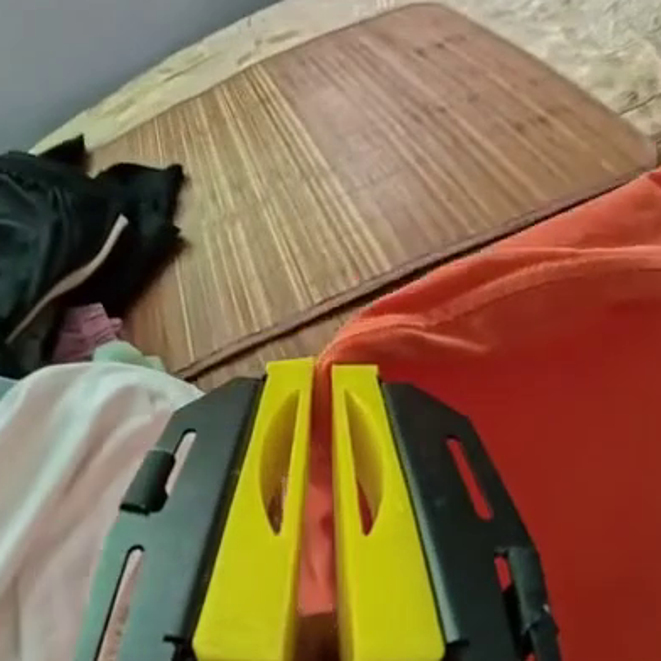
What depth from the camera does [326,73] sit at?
793mm

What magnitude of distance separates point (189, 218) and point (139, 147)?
0.303 metres

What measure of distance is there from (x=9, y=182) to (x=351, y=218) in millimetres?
458

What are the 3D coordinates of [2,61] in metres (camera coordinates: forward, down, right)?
(1.166, -0.884, -1.021)

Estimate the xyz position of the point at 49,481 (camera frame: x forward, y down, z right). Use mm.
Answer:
(305, 109, -210)

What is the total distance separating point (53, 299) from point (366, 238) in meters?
0.369

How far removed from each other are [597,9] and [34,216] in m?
0.981

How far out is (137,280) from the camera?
1.988ft

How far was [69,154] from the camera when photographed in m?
0.835

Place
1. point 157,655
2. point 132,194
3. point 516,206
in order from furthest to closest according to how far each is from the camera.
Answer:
point 132,194, point 516,206, point 157,655

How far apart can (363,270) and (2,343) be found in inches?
15.01

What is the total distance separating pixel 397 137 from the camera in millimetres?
637

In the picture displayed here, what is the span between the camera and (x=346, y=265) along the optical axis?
531mm

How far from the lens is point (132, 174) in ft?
2.444

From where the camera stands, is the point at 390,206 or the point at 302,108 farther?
the point at 302,108

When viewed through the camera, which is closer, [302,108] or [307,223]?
[307,223]

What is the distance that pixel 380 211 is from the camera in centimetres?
56.3

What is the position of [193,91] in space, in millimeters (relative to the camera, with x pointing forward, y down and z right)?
(900, -499, -278)

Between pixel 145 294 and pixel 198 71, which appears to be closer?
pixel 145 294

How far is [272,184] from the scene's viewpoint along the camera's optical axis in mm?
652

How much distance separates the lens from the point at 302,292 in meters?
0.528

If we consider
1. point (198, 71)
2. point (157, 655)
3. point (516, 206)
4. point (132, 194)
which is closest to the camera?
point (157, 655)

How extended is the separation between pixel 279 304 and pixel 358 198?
175mm
